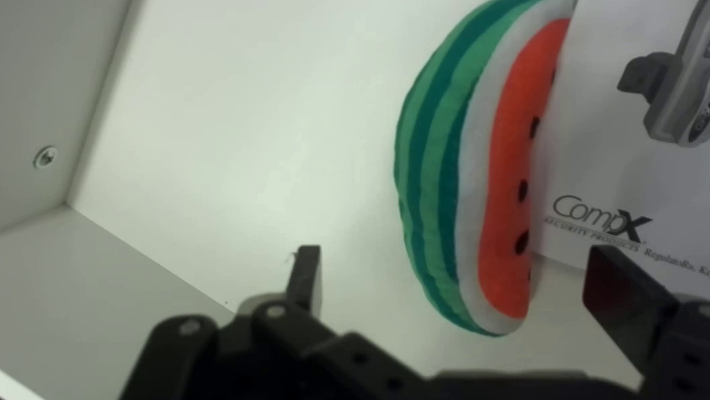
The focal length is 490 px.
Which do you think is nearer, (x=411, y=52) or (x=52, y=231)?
(x=411, y=52)

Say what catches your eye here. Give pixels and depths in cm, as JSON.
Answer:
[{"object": "melon", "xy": [455, 158], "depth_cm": 15.1}, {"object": "leaflet", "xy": [670, 165], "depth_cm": 18.6}]

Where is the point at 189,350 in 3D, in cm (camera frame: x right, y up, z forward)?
(-3.4, -3.1, 10.1)

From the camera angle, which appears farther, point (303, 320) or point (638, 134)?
point (638, 134)

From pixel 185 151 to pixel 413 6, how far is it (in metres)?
0.13

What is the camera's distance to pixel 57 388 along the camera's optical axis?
19.5 cm

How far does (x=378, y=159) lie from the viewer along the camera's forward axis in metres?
0.22

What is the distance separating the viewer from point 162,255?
26.9cm

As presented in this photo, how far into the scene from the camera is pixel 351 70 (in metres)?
0.21

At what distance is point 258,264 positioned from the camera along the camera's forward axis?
10.07 inches

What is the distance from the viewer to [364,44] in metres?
0.20

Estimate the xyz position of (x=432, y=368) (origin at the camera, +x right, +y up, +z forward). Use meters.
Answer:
(0.040, -0.086, 0.253)

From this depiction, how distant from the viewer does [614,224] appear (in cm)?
19.8

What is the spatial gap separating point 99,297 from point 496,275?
18.5cm

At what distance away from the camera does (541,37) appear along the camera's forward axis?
5.95 inches

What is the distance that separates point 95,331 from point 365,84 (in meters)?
0.16

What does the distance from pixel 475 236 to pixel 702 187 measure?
0.10 meters

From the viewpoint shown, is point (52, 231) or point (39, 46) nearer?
point (39, 46)
